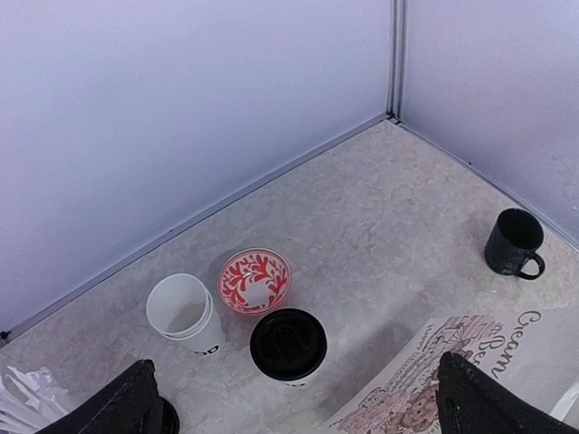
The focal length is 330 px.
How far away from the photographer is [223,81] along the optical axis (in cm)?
54.7

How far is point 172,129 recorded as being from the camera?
0.55m

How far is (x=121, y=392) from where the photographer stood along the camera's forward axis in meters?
0.07

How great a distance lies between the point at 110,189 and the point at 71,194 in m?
0.07

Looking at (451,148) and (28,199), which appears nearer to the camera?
(28,199)

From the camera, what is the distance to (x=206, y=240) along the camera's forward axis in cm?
62.8

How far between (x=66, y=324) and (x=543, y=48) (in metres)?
1.05

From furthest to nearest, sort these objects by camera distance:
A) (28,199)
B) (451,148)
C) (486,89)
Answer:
(451,148) > (486,89) > (28,199)

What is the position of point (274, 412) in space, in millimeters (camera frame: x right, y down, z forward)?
(-21, 272, 407)

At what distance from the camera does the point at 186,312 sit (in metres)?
0.45

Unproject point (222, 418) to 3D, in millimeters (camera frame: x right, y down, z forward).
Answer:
(-96, 286, 406)

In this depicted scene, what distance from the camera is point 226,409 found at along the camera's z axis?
41.6 centimetres

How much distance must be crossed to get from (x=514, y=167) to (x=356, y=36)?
46.3cm

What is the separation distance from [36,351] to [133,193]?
390mm

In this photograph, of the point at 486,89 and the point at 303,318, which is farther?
the point at 486,89

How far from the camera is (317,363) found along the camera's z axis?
1.135 feet

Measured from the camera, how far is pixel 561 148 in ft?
1.65

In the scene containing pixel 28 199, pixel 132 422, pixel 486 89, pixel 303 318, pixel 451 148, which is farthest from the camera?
pixel 451 148

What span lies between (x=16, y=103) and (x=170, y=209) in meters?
0.37

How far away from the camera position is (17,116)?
361mm

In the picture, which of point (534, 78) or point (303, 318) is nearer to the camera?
point (303, 318)

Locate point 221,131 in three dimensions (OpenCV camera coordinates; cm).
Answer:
(-13.0, -16.3, 61.0)

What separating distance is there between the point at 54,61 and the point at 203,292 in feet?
1.30
